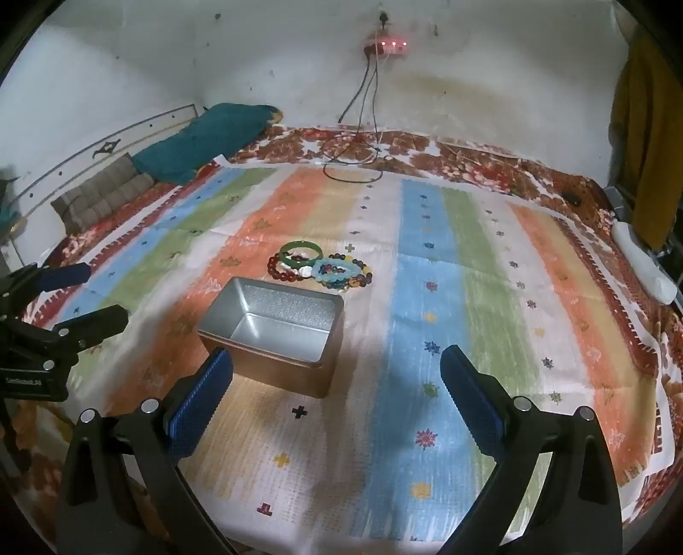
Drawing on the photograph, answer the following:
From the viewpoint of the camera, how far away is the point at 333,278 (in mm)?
398

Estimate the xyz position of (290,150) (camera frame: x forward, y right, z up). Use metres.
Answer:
(0.882, -0.185, 0.482)

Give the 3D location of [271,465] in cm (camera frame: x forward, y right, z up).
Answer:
(19.1, -6.3, -17.1)

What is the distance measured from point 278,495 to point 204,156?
972 mm

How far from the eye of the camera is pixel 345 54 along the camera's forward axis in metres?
0.77

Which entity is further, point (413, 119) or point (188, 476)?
point (413, 119)

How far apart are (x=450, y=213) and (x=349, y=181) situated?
0.28 m

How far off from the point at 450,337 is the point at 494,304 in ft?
0.37

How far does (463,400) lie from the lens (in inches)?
3.38

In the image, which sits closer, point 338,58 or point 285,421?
point 285,421

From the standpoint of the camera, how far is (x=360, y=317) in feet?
1.13

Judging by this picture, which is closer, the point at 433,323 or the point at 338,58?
the point at 433,323

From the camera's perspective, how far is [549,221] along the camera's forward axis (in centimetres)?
60.6

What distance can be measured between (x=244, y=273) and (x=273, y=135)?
84.3cm

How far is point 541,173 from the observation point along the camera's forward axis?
77.8cm

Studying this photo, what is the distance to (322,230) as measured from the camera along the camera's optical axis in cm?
49.9

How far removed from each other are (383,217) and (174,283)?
425 millimetres

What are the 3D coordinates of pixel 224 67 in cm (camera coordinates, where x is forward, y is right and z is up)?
(87.2, -56.9, 103.9)

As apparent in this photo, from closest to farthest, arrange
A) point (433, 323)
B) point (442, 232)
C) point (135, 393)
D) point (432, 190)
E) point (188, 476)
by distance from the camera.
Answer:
point (188, 476)
point (135, 393)
point (433, 323)
point (442, 232)
point (432, 190)

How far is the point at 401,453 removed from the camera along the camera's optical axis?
206 millimetres

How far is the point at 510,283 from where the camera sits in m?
0.40

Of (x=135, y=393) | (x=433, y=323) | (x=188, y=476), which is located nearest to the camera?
(x=188, y=476)

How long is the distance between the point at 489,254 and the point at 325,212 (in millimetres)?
354
